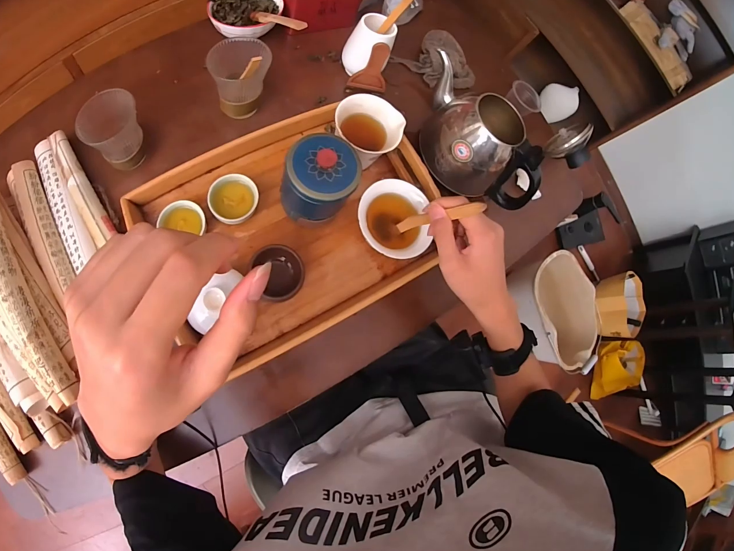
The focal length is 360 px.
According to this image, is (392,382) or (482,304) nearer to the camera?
(482,304)

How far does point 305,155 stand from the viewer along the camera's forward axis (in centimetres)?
33.0

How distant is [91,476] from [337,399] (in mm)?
391

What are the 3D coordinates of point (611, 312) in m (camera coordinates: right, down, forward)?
(0.902, 0.129, 1.069)

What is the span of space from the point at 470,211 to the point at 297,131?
0.240 meters

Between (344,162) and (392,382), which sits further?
(392,382)

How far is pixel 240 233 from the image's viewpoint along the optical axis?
401mm

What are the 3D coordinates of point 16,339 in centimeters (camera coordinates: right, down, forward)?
(-36.3, 6.8, 22.9)

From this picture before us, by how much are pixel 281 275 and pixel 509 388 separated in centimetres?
30.6

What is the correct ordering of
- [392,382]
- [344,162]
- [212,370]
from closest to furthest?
1. [212,370]
2. [344,162]
3. [392,382]

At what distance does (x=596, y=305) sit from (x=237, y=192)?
1.171m

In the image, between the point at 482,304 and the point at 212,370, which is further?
the point at 482,304

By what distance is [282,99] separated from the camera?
18.02 inches

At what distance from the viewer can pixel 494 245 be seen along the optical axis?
0.333 metres

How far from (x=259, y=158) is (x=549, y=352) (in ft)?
3.218

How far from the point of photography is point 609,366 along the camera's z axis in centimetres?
120.9

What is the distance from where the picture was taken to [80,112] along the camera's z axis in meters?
0.274

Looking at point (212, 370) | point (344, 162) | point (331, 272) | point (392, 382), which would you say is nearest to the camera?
point (212, 370)

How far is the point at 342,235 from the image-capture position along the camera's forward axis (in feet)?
1.456

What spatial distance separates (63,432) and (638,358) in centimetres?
194.8

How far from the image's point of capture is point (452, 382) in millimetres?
535

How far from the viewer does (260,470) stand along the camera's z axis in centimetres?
51.3

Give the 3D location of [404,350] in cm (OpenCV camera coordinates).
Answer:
(5.7, 11.2, 52.5)
